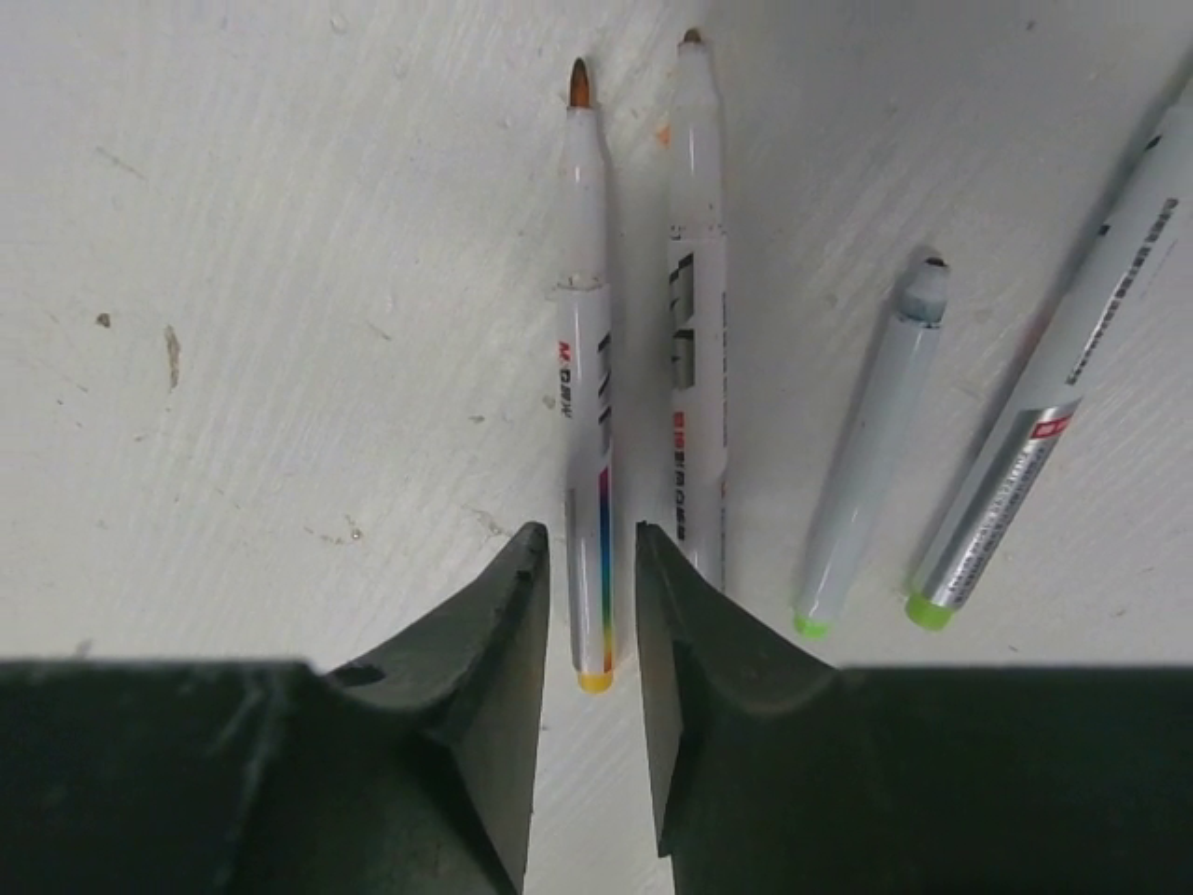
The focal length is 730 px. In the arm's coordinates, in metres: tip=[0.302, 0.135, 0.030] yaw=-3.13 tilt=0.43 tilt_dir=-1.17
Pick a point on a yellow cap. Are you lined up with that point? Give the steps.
Yellow cap: pixel (589, 681)
Going straight down, the gripper lands at: (595, 527)
Offset right in the picture ~ -0.001 m
Offset up in the picture ~ -0.043 m
Picture right, in the arm's axes = (cos(yaw), sin(yaw)) = (cos(-3.13), sin(-3.13)) = (-1.000, -0.012)
Picture up, in the arm's axes = (-sin(yaw), cos(yaw)) = (0.012, -1.000)
Move = offset right * picture right + offset up * picture up = -0.001 * (-1.000, -0.012) + (-0.043) * (0.012, -1.000) = (0.000, 0.043) m
New position = tip + move = (0.302, 0.135) + (0.000, 0.043) = (0.302, 0.178) m
Length of the move = sqrt(0.000**2 + 0.043**2) = 0.043 m
Lined up (within 0.02 m)? 0.043 >= 0.02, so no
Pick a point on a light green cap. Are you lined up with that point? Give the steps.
Light green cap: pixel (925, 614)
Going straight down, the gripper lands at: (595, 527)
Offset right in the picture ~ 0.069 m
Offset up in the picture ~ -0.014 m
Picture right, in the arm's axes = (cos(yaw), sin(yaw)) = (cos(-3.13), sin(-3.13)) = (-1.000, -0.012)
Picture up, in the arm's axes = (-sin(yaw), cos(yaw)) = (0.012, -1.000)
Move = offset right * picture right + offset up * picture up = 0.069 * (-1.000, -0.012) + (-0.014) * (0.012, -1.000) = (-0.069, 0.013) m
New position = tip + move = (0.302, 0.135) + (-0.069, 0.013) = (0.233, 0.148) m
Length of the move = sqrt((-0.069)**2 + 0.013**2) = 0.070 m
Lined up (within 0.02 m)? 0.070 >= 0.02, so no
